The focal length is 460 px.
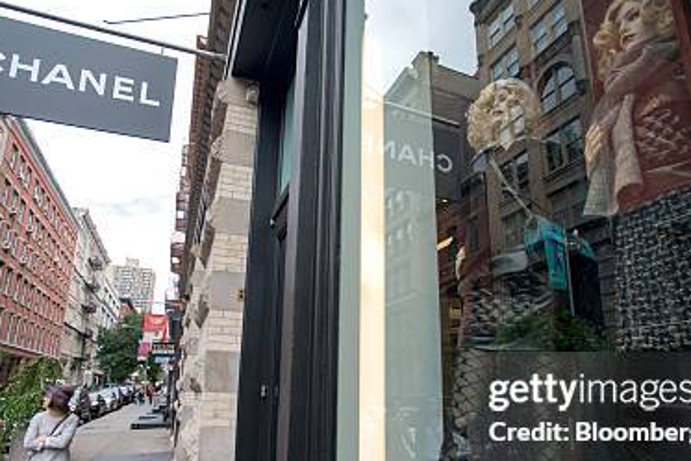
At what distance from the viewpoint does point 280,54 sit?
3581mm

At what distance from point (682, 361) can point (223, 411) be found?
119 inches

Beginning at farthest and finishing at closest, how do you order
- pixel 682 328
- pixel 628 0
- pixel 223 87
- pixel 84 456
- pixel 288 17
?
1. pixel 84 456
2. pixel 223 87
3. pixel 288 17
4. pixel 628 0
5. pixel 682 328

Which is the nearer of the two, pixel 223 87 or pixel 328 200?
pixel 328 200

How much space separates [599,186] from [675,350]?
66 cm

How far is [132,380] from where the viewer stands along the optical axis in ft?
230

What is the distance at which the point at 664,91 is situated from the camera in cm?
164

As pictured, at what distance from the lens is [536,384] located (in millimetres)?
1253

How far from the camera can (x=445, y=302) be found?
182 cm

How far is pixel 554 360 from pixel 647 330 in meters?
0.31

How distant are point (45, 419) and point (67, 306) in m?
55.8

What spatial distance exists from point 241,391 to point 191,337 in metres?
2.58

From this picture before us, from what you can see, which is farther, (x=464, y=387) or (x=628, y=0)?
(x=628, y=0)

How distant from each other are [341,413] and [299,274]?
0.49m

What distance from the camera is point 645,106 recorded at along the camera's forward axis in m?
1.65

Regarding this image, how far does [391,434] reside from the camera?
1.57 meters

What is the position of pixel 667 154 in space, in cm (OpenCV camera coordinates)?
(111, -25, 158)

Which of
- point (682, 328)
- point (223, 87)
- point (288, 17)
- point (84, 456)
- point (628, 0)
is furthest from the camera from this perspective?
point (84, 456)

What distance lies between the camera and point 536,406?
1.22 metres

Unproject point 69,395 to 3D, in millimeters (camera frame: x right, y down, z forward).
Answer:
(-3106, 1885, 5183)

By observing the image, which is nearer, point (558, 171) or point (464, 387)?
point (464, 387)

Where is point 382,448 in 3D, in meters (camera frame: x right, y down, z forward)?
(0.13, 0.76, 1.53)

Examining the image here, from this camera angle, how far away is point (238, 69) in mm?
3801
